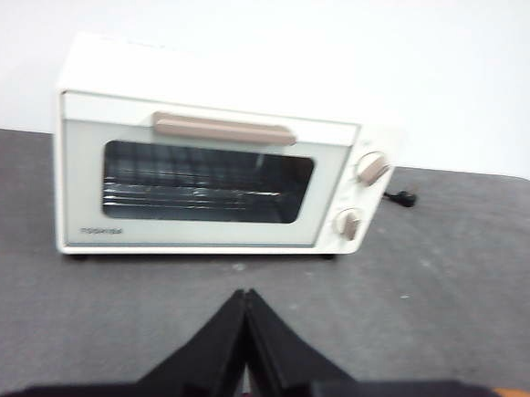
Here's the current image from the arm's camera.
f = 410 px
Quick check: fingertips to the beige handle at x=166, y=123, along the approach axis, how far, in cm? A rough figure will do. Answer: The beige handle at x=166, y=123 is 26 centimeters ahead.
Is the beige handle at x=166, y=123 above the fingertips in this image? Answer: Yes.
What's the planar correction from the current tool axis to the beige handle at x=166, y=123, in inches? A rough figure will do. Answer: The in-plane displacement from the gripper axis to the beige handle at x=166, y=123 amounts to 3 inches left and 1 inch up.
